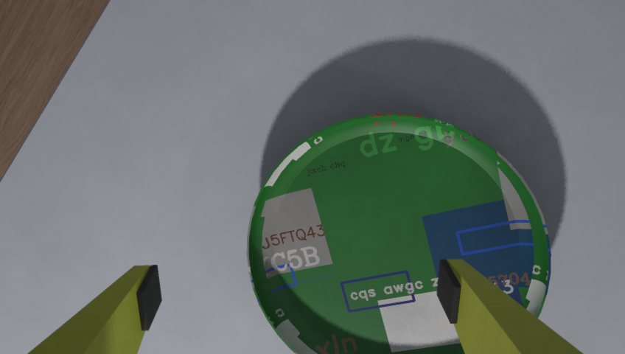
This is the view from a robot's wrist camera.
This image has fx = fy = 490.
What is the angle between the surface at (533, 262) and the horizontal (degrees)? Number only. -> 44
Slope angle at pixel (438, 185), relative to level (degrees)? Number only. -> 0
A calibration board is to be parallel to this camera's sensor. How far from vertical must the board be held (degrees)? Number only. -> 73
